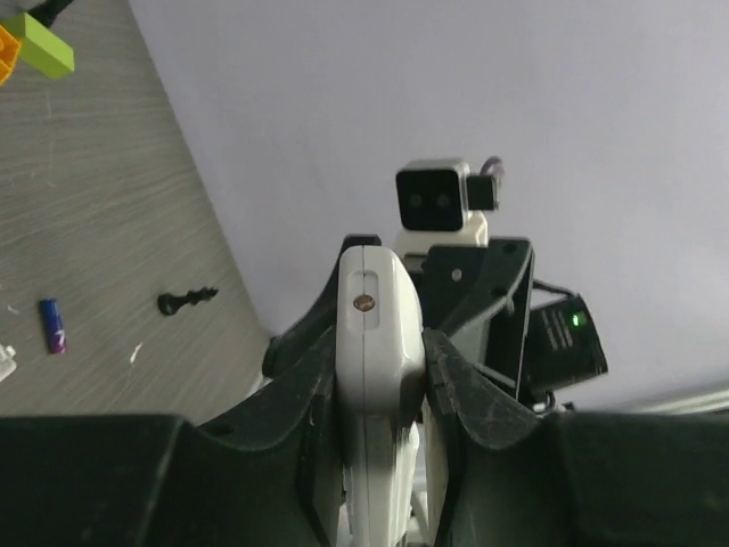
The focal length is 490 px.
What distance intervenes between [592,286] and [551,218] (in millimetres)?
134

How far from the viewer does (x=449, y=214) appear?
0.299m

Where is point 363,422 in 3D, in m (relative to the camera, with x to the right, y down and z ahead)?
(0.000, 0.032, 0.107)

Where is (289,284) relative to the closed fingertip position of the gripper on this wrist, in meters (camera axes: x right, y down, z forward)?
(-0.121, -0.002, 0.630)

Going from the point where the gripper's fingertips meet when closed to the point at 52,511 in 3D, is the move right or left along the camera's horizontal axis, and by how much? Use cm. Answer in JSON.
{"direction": "left", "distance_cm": 2.4}

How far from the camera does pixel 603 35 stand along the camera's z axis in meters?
0.639

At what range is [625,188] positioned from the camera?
70.6cm

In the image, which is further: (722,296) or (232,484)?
(722,296)

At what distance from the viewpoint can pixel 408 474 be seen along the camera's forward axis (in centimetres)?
12.1

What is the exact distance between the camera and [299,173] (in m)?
0.723

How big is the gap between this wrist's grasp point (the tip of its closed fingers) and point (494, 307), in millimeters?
95

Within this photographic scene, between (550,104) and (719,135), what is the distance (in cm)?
24.8

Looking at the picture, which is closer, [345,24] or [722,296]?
[345,24]

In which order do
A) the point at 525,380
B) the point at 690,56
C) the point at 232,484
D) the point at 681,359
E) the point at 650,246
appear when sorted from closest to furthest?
the point at 232,484
the point at 525,380
the point at 690,56
the point at 650,246
the point at 681,359

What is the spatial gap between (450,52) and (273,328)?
0.491m

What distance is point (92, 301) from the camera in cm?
44.8

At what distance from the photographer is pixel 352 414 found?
107mm

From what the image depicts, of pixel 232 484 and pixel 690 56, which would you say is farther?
pixel 690 56

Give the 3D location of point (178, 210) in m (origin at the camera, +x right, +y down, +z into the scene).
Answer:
(-0.234, -0.080, 0.632)

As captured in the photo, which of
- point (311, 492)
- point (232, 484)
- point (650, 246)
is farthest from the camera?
point (650, 246)

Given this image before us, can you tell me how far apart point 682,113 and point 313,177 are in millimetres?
532

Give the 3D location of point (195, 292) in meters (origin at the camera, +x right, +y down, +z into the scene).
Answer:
(-0.181, 0.020, 0.538)

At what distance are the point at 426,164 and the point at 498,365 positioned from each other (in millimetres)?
134

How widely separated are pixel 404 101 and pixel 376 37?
0.301 feet

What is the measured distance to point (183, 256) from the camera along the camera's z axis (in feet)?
2.015

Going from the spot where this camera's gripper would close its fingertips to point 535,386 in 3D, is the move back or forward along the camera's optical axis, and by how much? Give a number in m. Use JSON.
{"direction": "forward", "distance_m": 0.158}

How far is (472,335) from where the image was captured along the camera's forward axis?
21.9cm
